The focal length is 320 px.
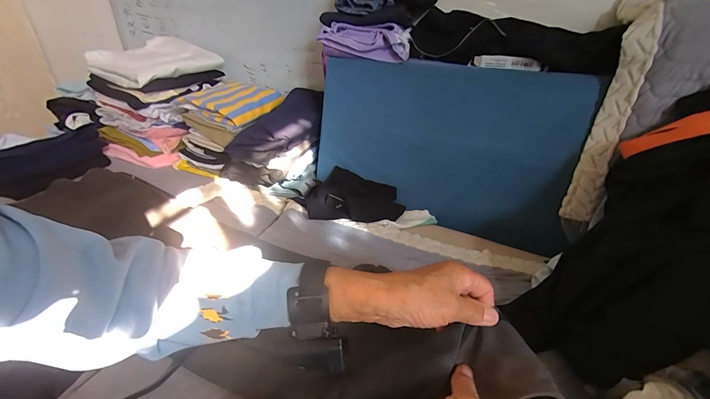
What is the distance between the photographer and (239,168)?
81.5 cm

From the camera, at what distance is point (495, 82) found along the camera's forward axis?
0.648 metres

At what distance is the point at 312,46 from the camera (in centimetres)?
91.7

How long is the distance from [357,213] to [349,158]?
0.541ft

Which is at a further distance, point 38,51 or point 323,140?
point 38,51

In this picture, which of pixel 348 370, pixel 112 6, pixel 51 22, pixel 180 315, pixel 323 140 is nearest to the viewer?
pixel 180 315

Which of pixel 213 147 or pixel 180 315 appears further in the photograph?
pixel 213 147

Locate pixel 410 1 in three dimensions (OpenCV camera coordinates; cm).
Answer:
(12.5, -44.5, 72.0)

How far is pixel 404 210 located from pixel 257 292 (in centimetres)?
52.7

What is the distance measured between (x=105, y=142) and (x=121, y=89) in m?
0.190

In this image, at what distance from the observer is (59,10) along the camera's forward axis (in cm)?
132.2

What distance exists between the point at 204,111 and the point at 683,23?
96.8cm

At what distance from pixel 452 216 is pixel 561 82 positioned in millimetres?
330

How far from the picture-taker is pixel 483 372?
29.1cm

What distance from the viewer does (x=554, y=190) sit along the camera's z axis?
621 mm

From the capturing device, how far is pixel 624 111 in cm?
53.5

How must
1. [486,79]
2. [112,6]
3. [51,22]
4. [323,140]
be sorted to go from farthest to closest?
[51,22] > [112,6] > [323,140] > [486,79]

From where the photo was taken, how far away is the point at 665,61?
0.477 meters

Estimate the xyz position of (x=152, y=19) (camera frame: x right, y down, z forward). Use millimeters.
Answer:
(-711, -633, 1127)

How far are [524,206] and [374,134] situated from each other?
0.354 meters

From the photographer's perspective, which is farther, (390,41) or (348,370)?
(390,41)

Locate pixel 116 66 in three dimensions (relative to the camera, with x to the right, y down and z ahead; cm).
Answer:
(-64.7, -36.1, 87.0)

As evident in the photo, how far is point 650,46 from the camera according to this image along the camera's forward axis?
19.13 inches
